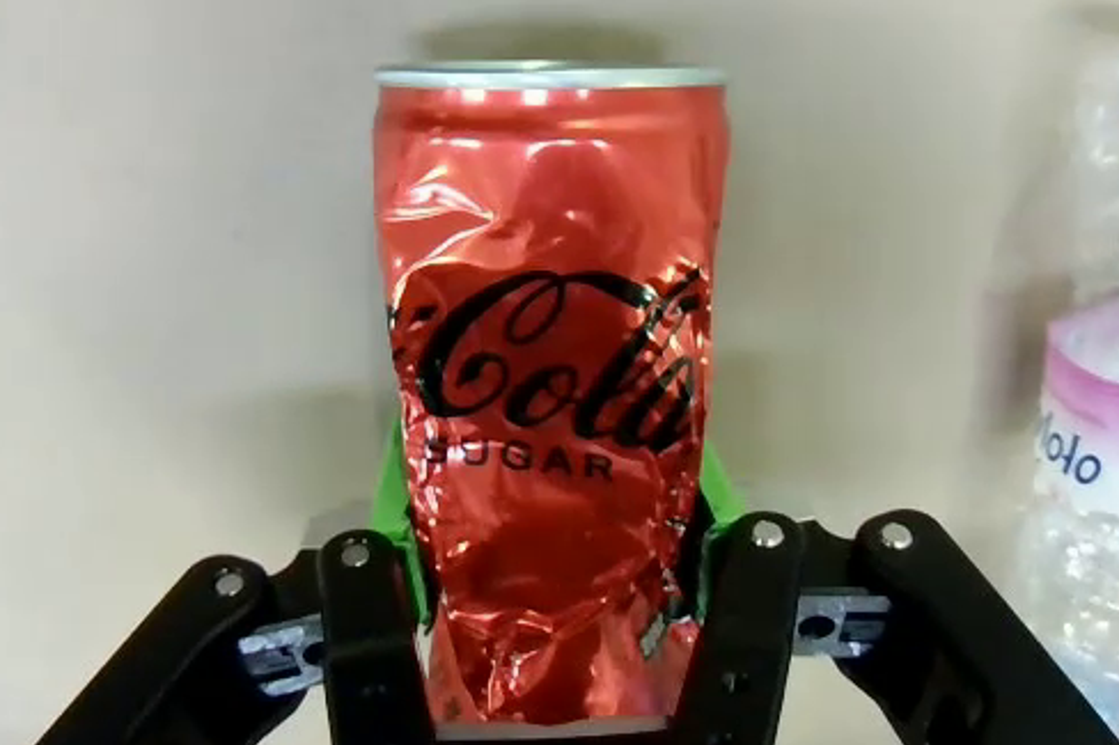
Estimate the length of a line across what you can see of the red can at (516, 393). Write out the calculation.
True size: about 4.2 cm
Edge pixels: (400, 393), (709, 393)
Size in the image = 709 - 400 = 309 px
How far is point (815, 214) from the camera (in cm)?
14.5
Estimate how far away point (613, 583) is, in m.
0.114
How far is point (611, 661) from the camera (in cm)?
11.6
